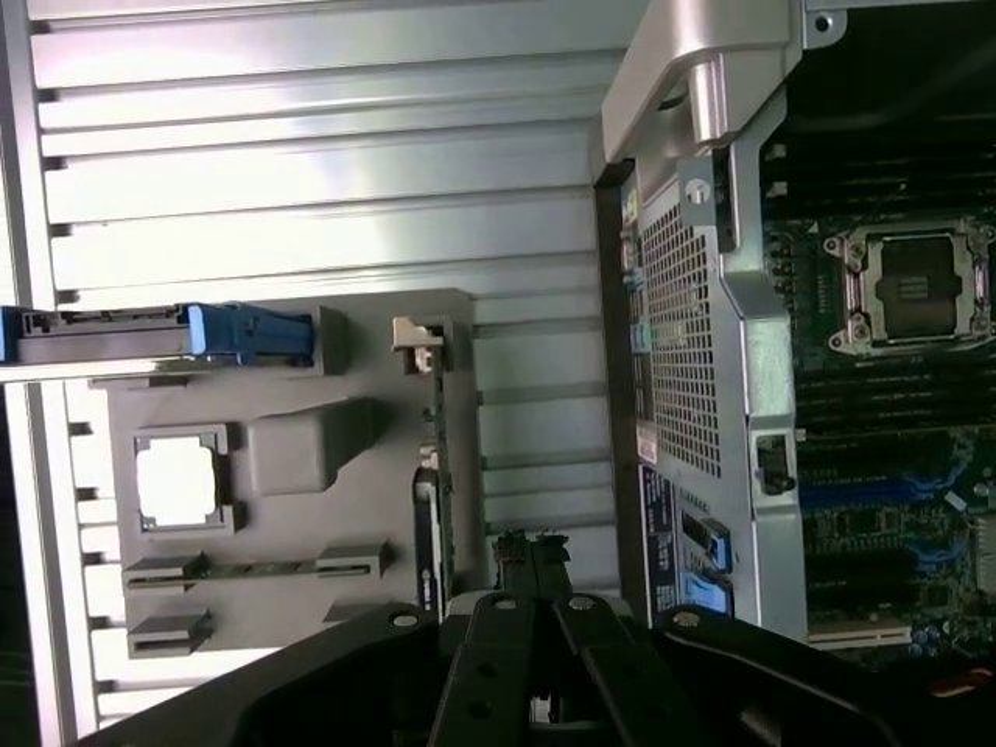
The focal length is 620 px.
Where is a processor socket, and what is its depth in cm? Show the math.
Pixel: (914, 276)
Endpoints: (907, 224), (917, 350)
Size in pixels = √((917 − 907)² + (350 − 224)²) = 126 px
Actual size ≈ 7.3 cm
Depth = focal length × actual size ÷ size in pixels = 620 × 7.3 ÷ 126 = 35.9 cm
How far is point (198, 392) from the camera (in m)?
0.360
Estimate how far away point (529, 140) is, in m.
0.362
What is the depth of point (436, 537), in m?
0.290
